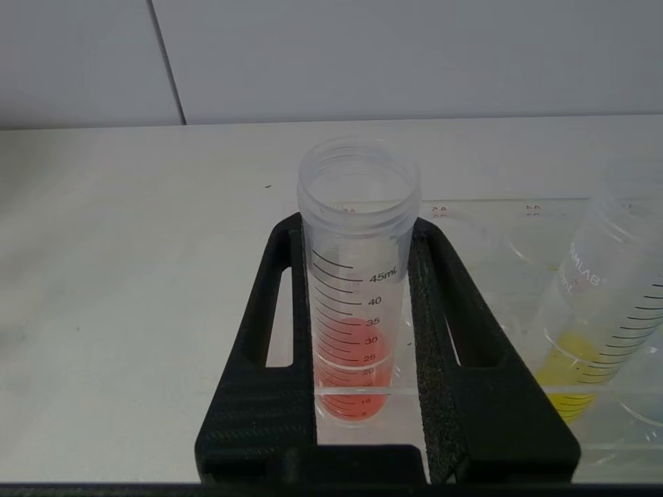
Q: Can you see whether the point at (525,226) or the point at (572,145) is farther from the camera?
A: point at (572,145)
Q: Please tell me the depth of the point at (185,395) as seen from the camera. Use inches.
A: 8.1
Q: Estimate the camera's range to the point at (50,363). Use inches.
A: 8.6
